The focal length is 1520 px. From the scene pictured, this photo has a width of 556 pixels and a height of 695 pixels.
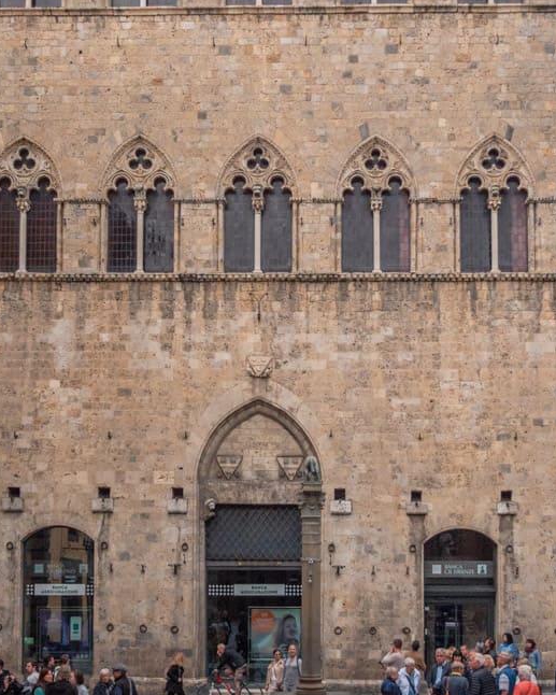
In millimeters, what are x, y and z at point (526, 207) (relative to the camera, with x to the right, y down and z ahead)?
(5363, -3030, 32718)

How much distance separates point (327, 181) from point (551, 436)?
23.7ft

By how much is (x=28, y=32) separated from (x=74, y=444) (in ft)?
30.1

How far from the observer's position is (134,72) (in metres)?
33.2

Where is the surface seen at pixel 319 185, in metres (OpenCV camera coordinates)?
(0.91, -3.50, 32.75)

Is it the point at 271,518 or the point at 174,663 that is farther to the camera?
the point at 271,518

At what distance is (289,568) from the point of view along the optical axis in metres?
32.0

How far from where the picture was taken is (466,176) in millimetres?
32773

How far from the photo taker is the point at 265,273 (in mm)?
32431

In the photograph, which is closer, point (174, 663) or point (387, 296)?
point (174, 663)

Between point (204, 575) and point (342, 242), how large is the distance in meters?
7.66

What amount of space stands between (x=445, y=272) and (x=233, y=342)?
4756 mm

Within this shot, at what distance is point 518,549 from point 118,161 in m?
11.9

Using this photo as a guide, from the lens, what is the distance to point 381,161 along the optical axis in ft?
108

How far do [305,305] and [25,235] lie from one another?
6304mm

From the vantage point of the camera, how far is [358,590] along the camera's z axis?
1244 inches

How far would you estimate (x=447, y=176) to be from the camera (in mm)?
32707

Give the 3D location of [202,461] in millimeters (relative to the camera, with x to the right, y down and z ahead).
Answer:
(-1593, 2398, 32191)

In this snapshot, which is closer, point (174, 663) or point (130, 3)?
point (174, 663)

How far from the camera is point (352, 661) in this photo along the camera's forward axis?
3145 cm

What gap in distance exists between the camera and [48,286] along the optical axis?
32.5 meters
